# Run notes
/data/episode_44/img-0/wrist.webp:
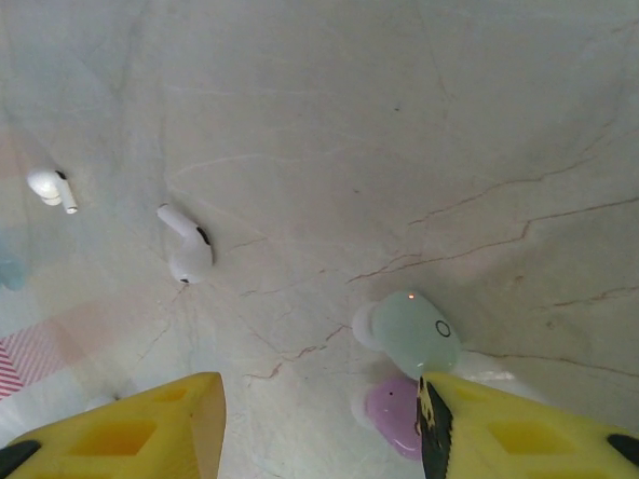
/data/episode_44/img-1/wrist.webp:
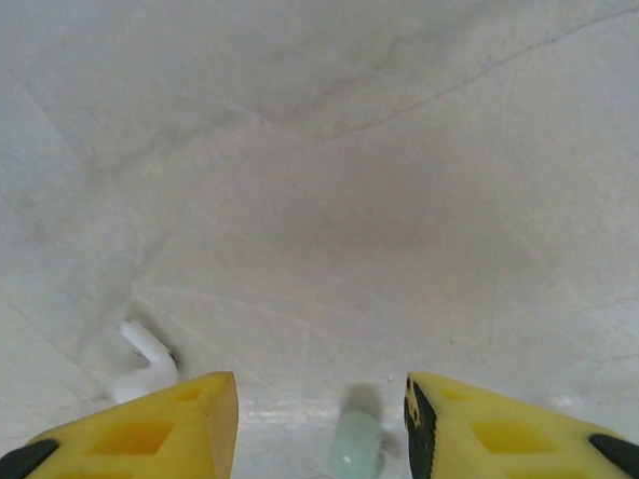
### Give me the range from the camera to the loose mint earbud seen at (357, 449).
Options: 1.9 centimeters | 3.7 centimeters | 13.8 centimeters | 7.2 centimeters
13.8 centimeters

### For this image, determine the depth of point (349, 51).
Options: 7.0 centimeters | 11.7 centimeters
11.7 centimeters

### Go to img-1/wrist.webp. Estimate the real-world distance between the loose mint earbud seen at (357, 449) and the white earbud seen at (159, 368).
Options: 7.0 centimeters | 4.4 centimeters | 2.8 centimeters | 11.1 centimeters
7.0 centimeters

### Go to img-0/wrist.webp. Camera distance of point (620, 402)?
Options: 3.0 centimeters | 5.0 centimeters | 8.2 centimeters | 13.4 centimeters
8.2 centimeters

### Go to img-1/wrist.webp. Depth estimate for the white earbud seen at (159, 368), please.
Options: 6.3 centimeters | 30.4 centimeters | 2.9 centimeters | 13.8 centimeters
13.8 centimeters

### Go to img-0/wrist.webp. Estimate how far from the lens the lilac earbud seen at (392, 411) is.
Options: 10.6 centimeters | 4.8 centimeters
10.6 centimeters

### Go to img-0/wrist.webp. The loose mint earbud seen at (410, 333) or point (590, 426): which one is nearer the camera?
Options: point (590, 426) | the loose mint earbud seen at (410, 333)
point (590, 426)

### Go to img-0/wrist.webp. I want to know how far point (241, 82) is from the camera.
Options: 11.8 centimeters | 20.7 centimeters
11.8 centimeters

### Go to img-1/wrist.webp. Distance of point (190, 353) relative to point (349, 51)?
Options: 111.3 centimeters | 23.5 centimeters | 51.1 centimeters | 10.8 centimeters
10.8 centimeters

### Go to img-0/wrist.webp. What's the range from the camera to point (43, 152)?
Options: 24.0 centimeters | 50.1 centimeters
24.0 centimeters

